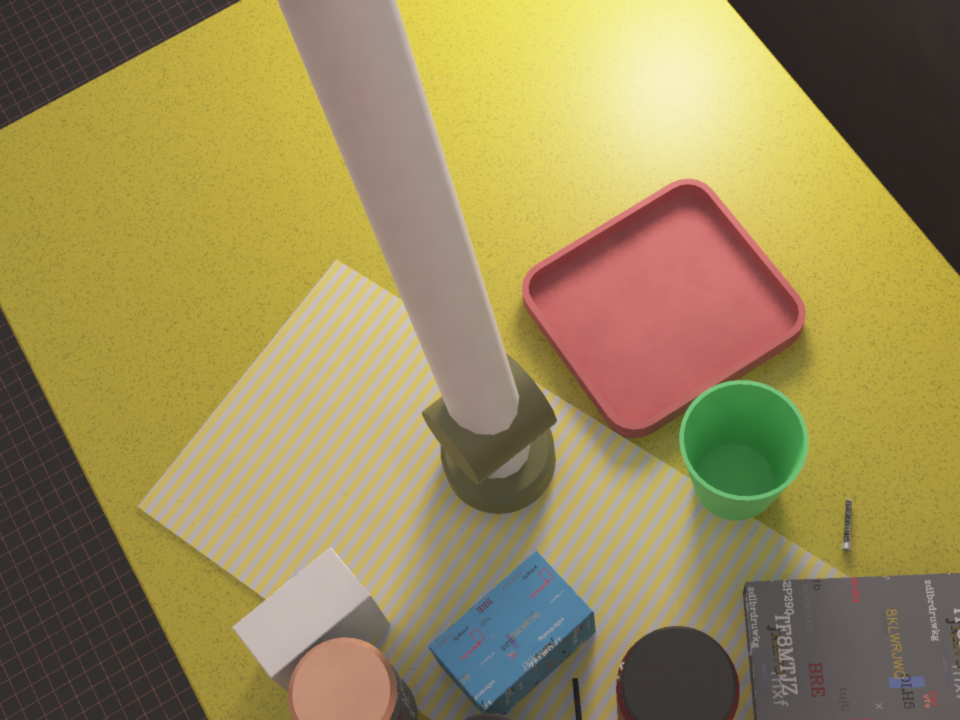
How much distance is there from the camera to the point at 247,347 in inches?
47.07

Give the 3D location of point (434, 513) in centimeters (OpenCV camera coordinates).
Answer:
(-3.5, 11.9, 112.2)

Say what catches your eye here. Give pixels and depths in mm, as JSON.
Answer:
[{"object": "bolt", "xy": [847, 526], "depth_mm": 1084}, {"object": "tray", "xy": [662, 306], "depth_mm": 1171}]

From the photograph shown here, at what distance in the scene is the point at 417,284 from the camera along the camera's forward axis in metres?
0.830

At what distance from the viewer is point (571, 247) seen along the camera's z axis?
118.1 centimetres

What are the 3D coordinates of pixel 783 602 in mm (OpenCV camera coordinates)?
(218, 174, 1040)

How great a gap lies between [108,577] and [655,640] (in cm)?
121.1

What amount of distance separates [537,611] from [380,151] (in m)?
0.420

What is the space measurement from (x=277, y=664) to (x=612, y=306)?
0.398 metres

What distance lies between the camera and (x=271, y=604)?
3.305 ft

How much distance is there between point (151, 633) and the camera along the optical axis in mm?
1927

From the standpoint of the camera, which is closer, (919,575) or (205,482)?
(919,575)

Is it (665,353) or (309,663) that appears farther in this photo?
(665,353)

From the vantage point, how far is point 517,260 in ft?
3.948

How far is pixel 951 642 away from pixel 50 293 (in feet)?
2.537

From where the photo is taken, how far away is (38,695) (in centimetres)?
190.9

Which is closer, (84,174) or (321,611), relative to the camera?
(321,611)

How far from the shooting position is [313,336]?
3.909ft
